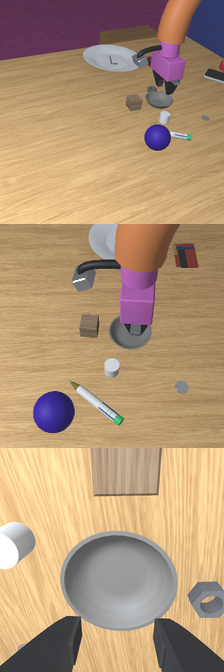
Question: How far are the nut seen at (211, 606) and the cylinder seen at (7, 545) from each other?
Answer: Close to 6.4 inches.

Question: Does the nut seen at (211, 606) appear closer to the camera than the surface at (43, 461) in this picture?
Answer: No.

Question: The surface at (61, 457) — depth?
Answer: It's 5.0 inches away.

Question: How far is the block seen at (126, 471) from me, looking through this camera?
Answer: 3.8 inches.

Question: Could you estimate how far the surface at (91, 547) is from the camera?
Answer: Estimated at 5.5 inches.

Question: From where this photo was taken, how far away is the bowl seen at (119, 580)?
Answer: It's about 6.3 inches away.

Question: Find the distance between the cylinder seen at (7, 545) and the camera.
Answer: 5.1 inches.

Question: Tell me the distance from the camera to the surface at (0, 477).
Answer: I'd say 5.4 inches.

